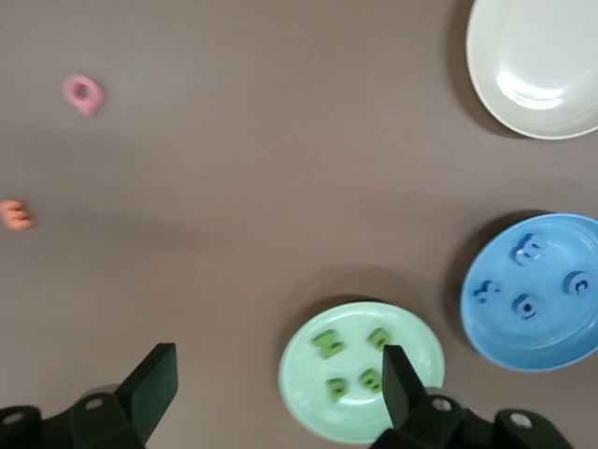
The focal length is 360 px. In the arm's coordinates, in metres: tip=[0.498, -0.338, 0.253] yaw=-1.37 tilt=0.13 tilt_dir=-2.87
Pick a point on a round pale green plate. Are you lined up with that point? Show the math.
Round pale green plate: pixel (358, 418)
Going straight down, the gripper lands at: (291, 233)
Gap right in the picture ~ 0.082 m
Gap up in the picture ~ -0.252 m
Picture right, in the arm's axes = (cos(yaw), sin(yaw)) = (cos(-1.37), sin(-1.37)) = (0.199, -0.980)
Picture up, in the arm's axes = (-sin(yaw), cos(yaw)) = (0.980, 0.199)
Move = gap right * picture right + gap up * picture up = 0.082 * (0.199, -0.980) + (-0.252) * (0.980, 0.199) = (-0.231, -0.131) m
New position = tip + move = (0.498, -0.338) + (-0.231, -0.131) = (0.267, -0.469) m
Distance to move = sqrt((-0.231)**2 + (-0.131)**2) = 0.266 m
Lined up (within 0.02 m)? 0.266 >= 0.02, so no
